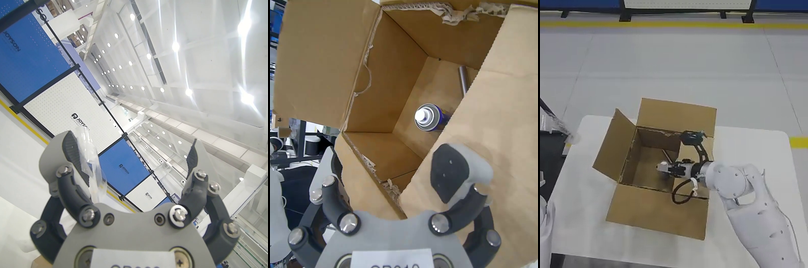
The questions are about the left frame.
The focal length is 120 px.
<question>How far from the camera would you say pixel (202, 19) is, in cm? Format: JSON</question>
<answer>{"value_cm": 548.5}</answer>
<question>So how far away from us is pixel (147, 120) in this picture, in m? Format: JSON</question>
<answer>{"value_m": 14.582}</answer>
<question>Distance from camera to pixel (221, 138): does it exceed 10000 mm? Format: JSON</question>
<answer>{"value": false}</answer>
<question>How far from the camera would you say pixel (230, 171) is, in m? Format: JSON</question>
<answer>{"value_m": 7.962}</answer>
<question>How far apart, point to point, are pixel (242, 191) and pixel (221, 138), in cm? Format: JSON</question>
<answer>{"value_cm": 342.3}</answer>
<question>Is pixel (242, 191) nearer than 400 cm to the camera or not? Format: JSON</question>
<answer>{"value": false}</answer>
